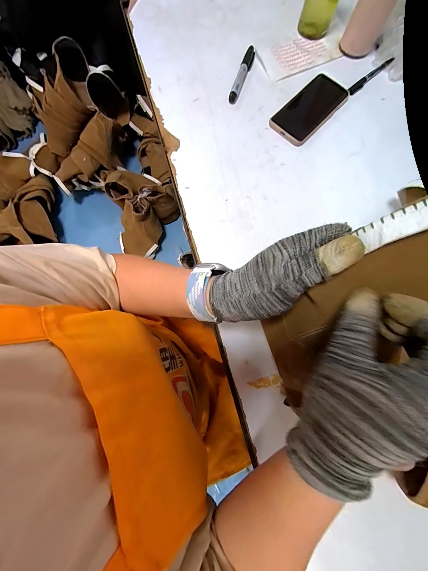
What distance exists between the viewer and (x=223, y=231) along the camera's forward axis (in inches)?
15.40

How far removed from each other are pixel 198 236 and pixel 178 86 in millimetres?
326

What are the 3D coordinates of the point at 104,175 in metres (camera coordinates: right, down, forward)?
(-0.542, -0.542, 1.122)

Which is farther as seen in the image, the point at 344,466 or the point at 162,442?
the point at 162,442

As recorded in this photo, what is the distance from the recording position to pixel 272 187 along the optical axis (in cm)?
40.7

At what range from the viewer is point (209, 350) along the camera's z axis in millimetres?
526

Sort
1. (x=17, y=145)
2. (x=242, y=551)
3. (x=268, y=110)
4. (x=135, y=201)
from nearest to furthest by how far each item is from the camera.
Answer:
1. (x=242, y=551)
2. (x=268, y=110)
3. (x=135, y=201)
4. (x=17, y=145)

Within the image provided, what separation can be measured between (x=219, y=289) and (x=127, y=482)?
16.9 cm

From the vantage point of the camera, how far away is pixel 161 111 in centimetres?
43.9

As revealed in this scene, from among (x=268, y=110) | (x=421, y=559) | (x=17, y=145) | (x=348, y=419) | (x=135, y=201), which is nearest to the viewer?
(x=348, y=419)

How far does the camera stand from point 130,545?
0.151 m

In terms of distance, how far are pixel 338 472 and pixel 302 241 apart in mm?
164

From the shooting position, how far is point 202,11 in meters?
0.518

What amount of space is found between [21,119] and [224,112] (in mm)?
1503

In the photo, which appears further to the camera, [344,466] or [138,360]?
[138,360]

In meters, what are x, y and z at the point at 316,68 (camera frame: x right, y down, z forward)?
(0.212, -0.450, 0.471)

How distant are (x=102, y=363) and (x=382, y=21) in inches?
29.92

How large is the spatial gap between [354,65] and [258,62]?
211 mm

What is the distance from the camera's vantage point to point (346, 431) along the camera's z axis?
0.464 feet

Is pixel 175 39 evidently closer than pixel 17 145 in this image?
Yes

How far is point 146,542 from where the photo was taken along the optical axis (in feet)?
0.519

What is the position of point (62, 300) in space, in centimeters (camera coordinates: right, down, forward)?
(-14.6, 1.4, 22.0)

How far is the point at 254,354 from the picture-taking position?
0.347m
